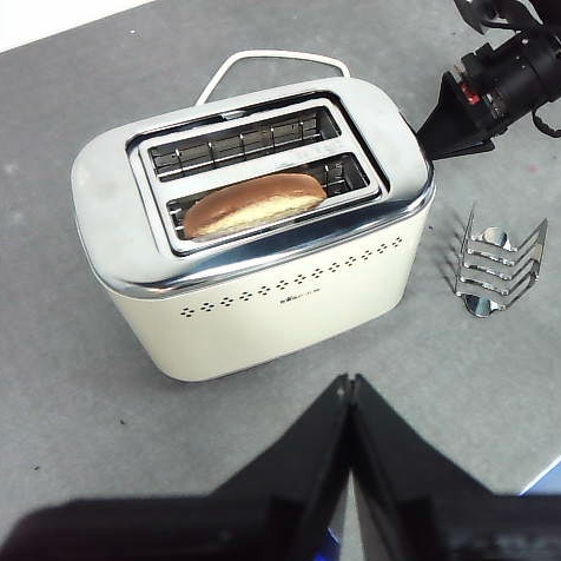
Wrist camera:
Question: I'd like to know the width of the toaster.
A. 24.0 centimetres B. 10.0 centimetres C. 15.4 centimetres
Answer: A

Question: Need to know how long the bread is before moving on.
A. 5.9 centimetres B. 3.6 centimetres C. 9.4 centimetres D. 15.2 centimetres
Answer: C

